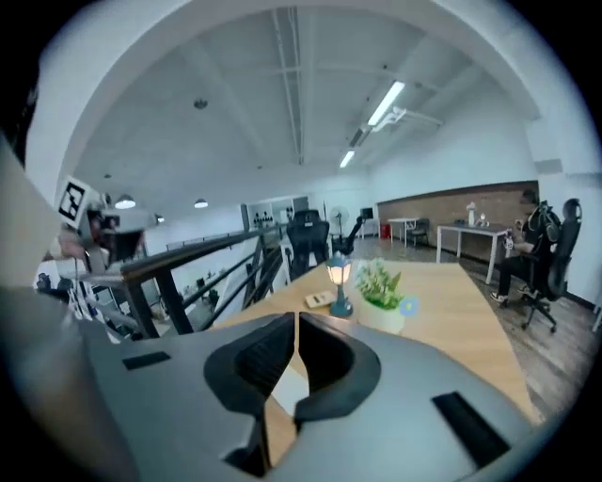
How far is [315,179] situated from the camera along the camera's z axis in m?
5.243

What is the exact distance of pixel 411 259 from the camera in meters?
2.483

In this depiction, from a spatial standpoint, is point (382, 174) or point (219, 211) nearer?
point (382, 174)

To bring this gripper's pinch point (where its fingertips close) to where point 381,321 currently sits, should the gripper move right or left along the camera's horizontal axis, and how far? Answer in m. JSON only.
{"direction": "right", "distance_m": 0.203}

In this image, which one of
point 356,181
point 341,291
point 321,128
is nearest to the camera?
point 341,291

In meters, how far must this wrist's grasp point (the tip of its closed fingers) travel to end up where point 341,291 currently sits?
0.346

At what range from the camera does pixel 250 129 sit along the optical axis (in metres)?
2.754

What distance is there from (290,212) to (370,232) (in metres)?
3.491

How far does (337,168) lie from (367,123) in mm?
2968

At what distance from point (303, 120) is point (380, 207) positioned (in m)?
4.066

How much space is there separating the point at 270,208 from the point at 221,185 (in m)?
2.328

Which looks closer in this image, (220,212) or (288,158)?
(288,158)

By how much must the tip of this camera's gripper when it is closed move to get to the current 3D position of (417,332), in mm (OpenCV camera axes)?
(306, 177, 158)

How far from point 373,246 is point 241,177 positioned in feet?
17.965

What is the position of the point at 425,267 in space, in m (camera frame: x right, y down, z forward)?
(0.646, 0.130, 0.586)

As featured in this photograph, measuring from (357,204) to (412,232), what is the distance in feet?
8.739

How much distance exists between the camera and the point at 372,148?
147.18 inches

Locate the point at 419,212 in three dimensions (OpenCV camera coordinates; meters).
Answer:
(3.183, -0.812, 3.112)

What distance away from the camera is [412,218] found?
3.248 m

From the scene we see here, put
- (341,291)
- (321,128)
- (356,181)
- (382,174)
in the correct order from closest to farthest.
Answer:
(341,291) < (321,128) < (382,174) < (356,181)

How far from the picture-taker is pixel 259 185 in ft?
17.463

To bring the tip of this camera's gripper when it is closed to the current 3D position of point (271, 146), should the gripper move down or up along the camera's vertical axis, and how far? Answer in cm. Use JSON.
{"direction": "up", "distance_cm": 293.9}

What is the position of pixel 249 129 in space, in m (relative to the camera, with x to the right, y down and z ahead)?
(-1.192, -2.686, 2.748)

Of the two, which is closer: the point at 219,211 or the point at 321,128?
the point at 321,128

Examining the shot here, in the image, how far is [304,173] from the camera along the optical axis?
5202 millimetres

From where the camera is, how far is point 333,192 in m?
5.342

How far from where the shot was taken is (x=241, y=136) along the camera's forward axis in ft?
9.790
